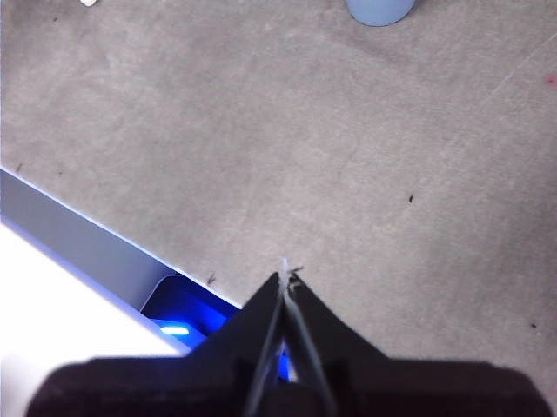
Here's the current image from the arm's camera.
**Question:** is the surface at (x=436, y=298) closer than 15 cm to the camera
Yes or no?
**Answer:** No

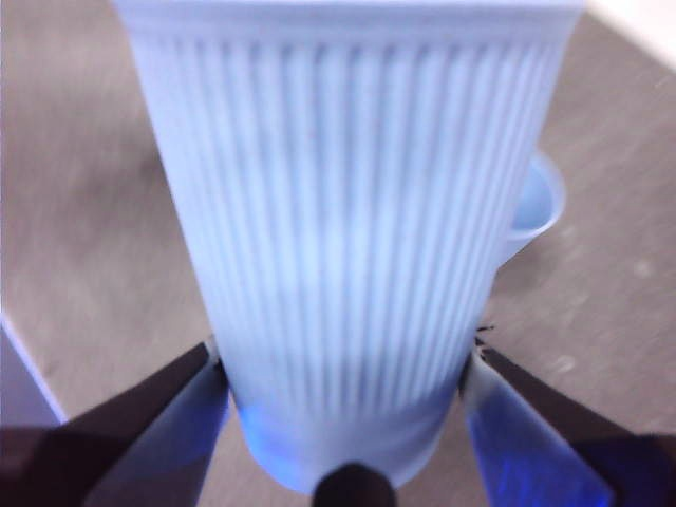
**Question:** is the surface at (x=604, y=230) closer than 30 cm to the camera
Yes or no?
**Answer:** No

